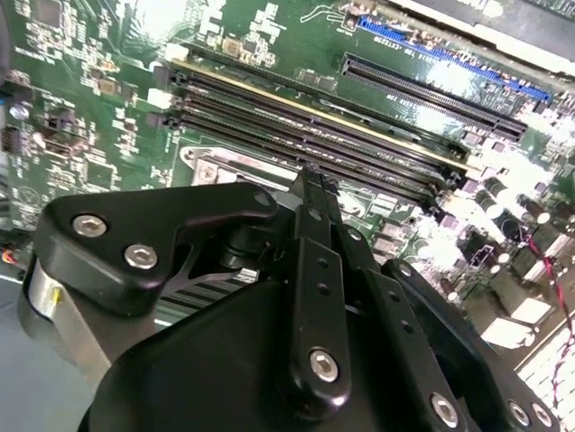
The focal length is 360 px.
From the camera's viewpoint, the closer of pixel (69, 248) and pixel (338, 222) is pixel (69, 248).
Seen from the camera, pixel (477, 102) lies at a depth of 17 centimeters.
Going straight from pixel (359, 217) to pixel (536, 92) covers 10 centimeters.
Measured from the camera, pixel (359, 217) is 20 centimeters away.
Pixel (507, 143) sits 18 centimeters from the camera.
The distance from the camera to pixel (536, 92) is 16 centimeters.
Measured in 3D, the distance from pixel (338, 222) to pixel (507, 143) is 11 centimeters.
